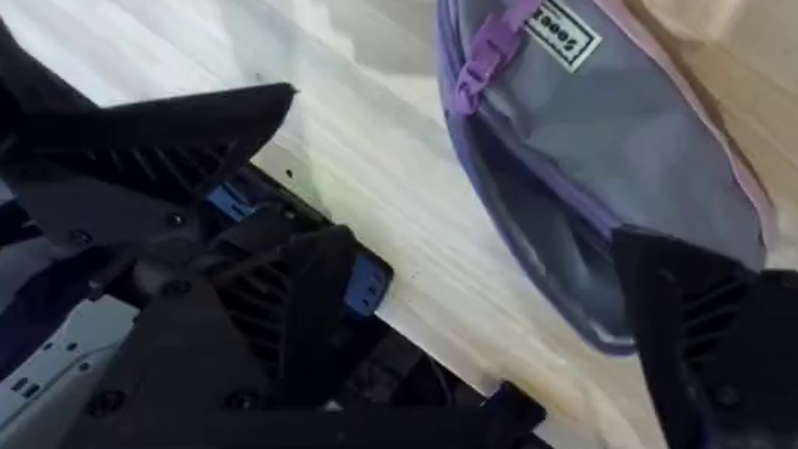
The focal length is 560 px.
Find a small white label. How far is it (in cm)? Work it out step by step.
Pixel: (568, 38)
Endpoints: (538, 11), (587, 56)
Apparent span = sqrt((587 - 538)^2 + (56 - 11)^2) = 67 px
True span ≈ 2.9 cm
Distance = focal length * true span / apparent span = 560 * 2.9 / 67 = 24.2 cm
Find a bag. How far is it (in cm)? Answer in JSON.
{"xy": [591, 146], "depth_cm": 24.2}
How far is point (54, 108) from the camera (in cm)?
20.2
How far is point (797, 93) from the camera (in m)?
0.265
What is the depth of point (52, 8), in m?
0.498
